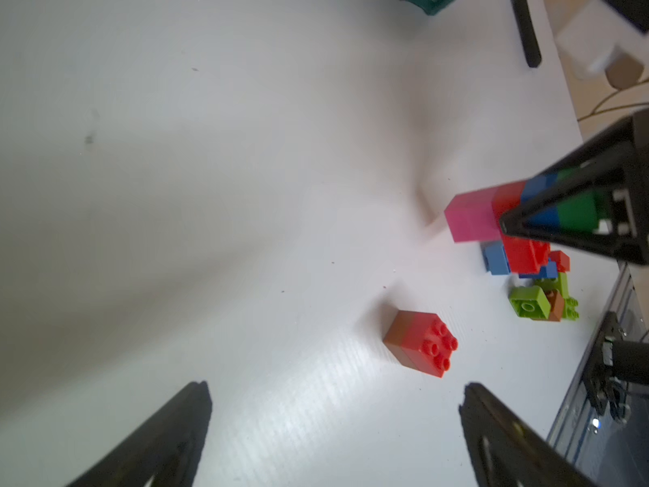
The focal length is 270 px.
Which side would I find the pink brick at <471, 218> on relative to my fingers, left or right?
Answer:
Right.
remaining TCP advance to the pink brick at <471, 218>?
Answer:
15.7 cm.
